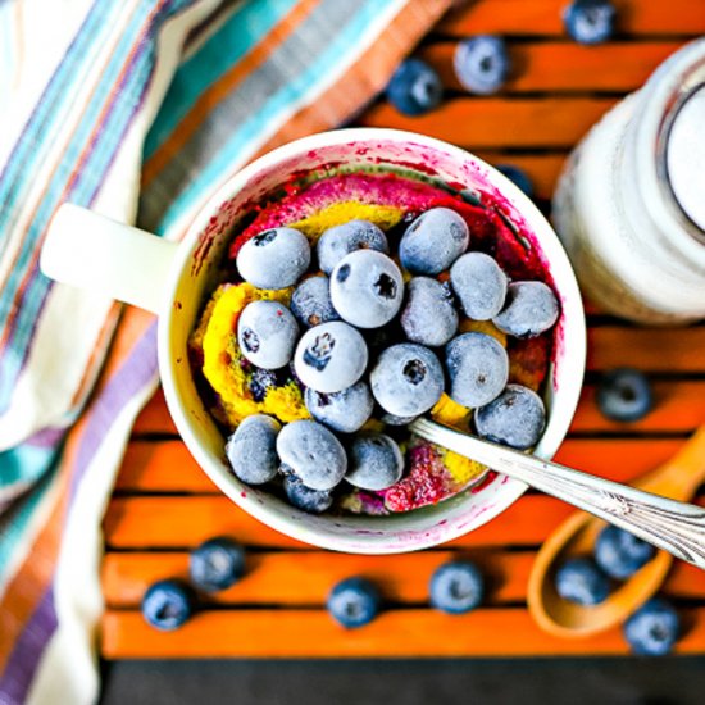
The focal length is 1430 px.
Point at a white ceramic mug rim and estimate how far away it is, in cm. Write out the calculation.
Pixel: (189, 251)
Edge pixels: (196, 459), (523, 194)
Span in pixels = sqrt((523 - 196)^2 + (459 - 194)^2) = 421 px
Actual span: about 8.7 cm
Depth = focal length * actual span / span in pixels = 1430 * 8.7 / 421 = 29.6 cm
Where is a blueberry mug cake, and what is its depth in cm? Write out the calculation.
Pixel: (372, 340)
Edge pixels: (215, 419), (536, 253)
Span in pixels = sqrt((536 - 215)^2 + (419 - 253)^2) = 361 px
Actual span: about 7.4 cm
Depth = focal length * actual span / span in pixels = 1430 * 7.4 / 361 = 29.3 cm
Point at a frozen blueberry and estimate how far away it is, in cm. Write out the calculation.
Pixel: (367, 289)
Edge pixels: (358, 250), (374, 327)
Span in pixels = sqrt((374 - 358)^2 + (327 - 250)^2) = 79 px
Actual span: about 1.5 cm
Depth = focal length * actual span / span in pixels = 1430 * 1.5 / 79 = 27.2 cm
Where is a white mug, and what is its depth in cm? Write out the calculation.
Pixel: (195, 280)
Edge pixels: (53, 222), (568, 422)
Span in pixels = sqrt((568 - 53)^2 + (422 - 222)^2) = 552 px
Actual span: about 11.6 cm
Depth = focal length * actual span / span in pixels = 1430 * 11.6 / 552 = 30.1 cm
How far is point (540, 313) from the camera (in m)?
0.30
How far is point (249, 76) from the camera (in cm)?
37.2
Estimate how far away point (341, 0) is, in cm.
36.7
